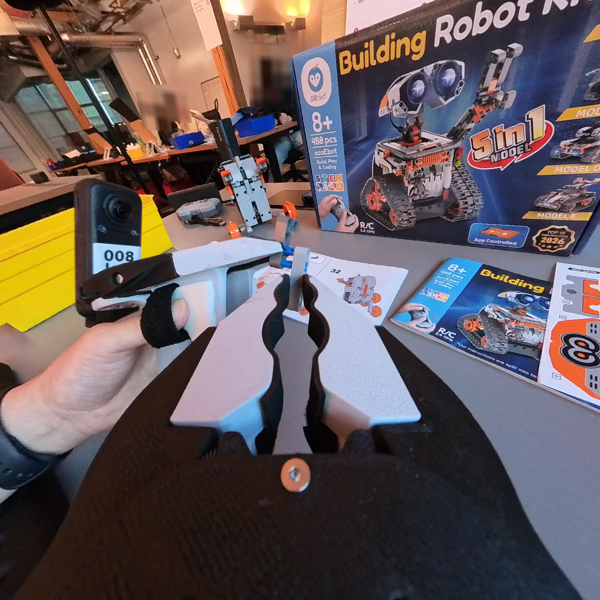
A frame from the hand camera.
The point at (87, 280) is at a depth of 16.4 centimetres.
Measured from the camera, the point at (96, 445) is 20.8 centimetres away.
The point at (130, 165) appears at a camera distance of 265.5 centimetres.
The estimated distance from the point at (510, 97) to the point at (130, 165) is 337.0 centimetres.
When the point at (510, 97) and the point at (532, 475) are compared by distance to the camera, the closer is the point at (532, 475).
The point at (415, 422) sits 6.4 centimetres from the camera.
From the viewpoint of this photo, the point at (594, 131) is 20.2 centimetres away.
